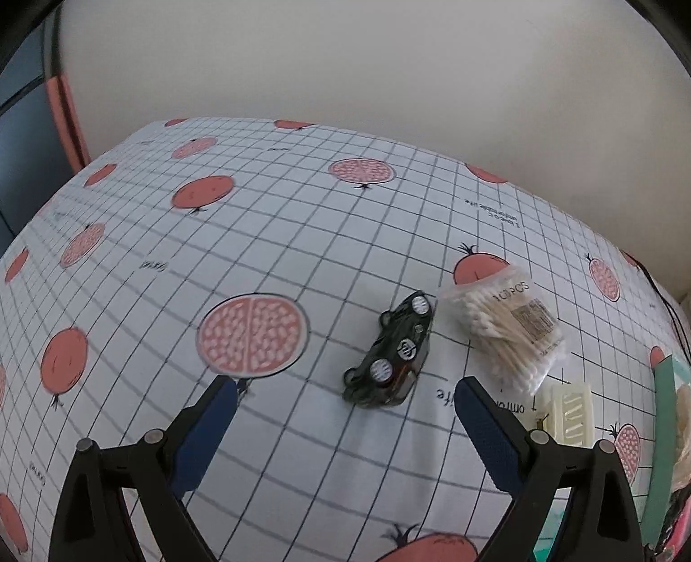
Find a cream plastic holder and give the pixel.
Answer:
[571,416]

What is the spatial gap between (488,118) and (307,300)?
15.51 inches

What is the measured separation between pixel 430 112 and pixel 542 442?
0.449 m

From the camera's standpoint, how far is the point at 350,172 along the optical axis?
285 mm

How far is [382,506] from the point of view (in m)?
0.104

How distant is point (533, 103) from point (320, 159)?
1.104ft

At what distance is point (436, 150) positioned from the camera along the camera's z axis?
41.0cm

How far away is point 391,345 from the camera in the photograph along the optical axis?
0.129 metres

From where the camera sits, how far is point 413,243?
0.726 feet

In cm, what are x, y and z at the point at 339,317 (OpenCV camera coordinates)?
(-0.4, 2.3, 17.4)

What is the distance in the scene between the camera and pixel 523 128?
317mm

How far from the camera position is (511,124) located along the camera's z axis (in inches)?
12.71

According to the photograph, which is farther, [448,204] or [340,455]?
[448,204]

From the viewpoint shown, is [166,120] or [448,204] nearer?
[448,204]

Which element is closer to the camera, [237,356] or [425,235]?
[237,356]

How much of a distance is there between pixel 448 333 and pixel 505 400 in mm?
60

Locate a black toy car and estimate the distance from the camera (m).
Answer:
(391, 353), 0.127 m

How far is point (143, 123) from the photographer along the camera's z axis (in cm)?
55.5

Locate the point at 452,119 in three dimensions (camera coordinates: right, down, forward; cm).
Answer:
(16.8, -25.8, 36.0)
